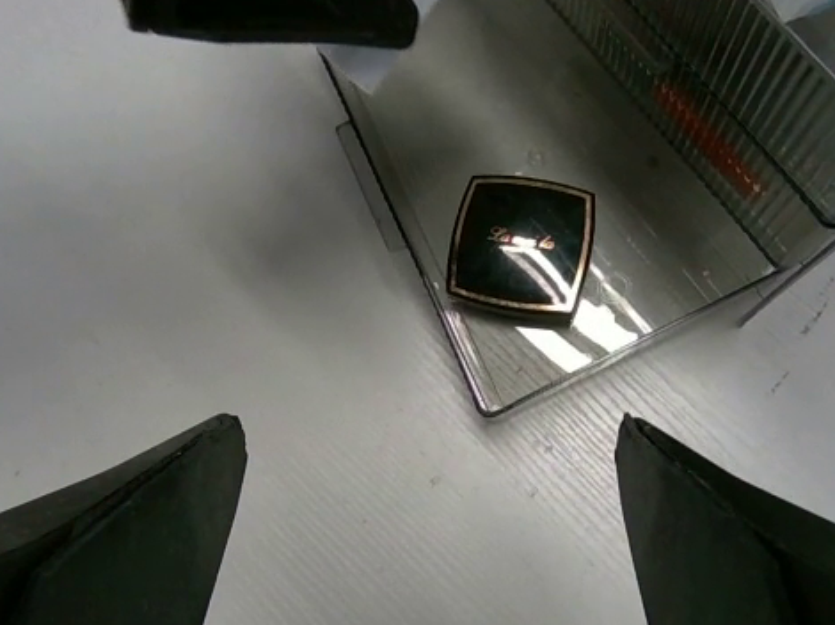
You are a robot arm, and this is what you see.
| TCP lateral offset to the black square compact | 4 cm right |
| TCP to the black square compact along tool axis | 18 cm |
